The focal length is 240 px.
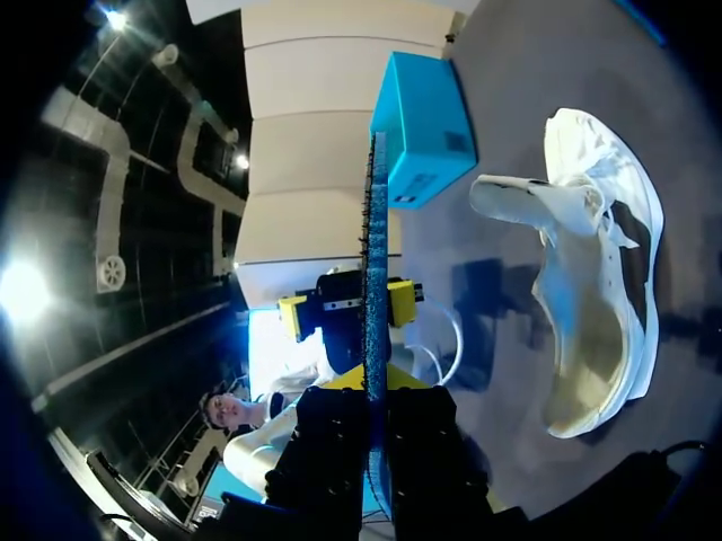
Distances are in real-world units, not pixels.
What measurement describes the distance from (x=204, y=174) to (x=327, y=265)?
4.119m

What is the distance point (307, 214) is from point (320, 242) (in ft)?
1.022

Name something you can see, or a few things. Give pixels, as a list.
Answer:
- shoe (597, 306)
- insole (377, 248)

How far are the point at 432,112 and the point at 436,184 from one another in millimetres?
172

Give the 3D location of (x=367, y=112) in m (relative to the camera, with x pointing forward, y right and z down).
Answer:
(1.910, -0.098, -1.608)

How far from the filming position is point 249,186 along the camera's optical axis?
1.931 metres

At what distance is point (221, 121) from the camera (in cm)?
349.3

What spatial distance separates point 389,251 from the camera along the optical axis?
6.266 ft

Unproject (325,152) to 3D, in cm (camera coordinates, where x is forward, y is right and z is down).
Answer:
(195.0, -47.9, -115.2)

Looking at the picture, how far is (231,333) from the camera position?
4879mm

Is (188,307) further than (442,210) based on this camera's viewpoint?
Yes

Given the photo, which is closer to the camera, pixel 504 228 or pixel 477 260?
pixel 504 228

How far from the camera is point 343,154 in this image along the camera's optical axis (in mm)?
1971

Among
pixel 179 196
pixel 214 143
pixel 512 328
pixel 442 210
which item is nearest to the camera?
pixel 512 328

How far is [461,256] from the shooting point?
478 mm

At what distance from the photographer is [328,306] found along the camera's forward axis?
0.220m

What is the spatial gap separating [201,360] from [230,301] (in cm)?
161.3

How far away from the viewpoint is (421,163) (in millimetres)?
391
